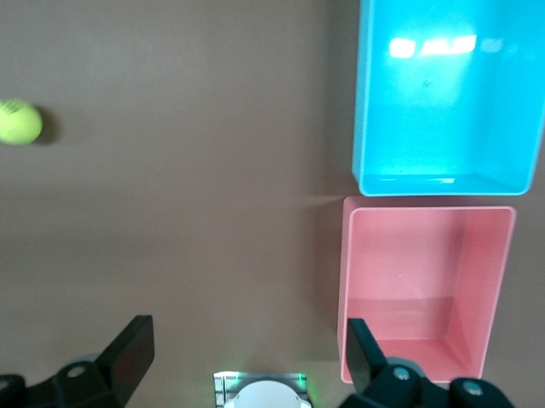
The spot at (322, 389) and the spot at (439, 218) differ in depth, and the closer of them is the spot at (439, 218).
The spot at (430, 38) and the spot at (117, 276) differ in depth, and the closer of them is the spot at (430, 38).
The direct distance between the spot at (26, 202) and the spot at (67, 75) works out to 241 mm.
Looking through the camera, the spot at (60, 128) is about 550 mm away.
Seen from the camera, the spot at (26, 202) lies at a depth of 586 mm.
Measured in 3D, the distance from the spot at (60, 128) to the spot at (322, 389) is 708 mm.
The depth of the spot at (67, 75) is 527 mm.
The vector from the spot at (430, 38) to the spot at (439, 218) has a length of 295 mm.
